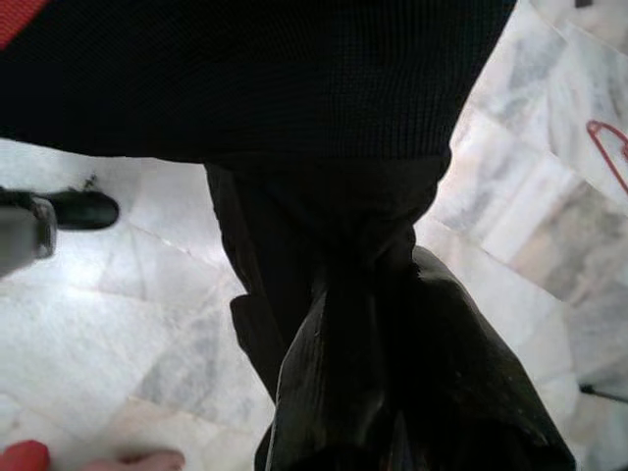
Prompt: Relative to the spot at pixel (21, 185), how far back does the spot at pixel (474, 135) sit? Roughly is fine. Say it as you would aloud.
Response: Twenty-seven centimetres

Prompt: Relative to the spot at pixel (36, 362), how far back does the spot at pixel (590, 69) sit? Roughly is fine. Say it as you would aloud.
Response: Twenty-seven centimetres

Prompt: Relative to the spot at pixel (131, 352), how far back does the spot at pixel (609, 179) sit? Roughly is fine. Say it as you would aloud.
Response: Thirty centimetres

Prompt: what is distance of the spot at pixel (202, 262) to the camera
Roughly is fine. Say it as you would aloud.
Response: Seventy-nine centimetres

